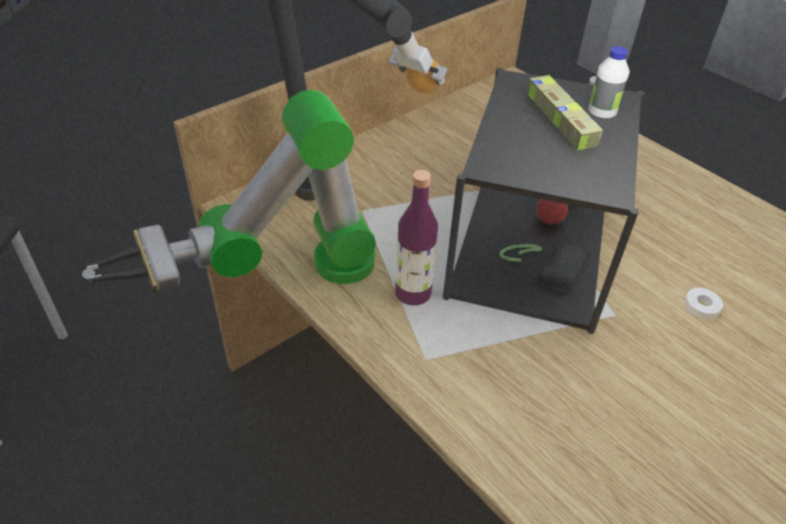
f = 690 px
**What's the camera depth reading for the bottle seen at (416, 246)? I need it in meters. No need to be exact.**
1.3

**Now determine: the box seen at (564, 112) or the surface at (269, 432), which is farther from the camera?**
surface at (269, 432)

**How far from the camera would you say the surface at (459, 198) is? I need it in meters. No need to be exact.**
1.2

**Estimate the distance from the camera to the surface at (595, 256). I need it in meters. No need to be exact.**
1.5

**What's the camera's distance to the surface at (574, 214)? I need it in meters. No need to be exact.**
1.6

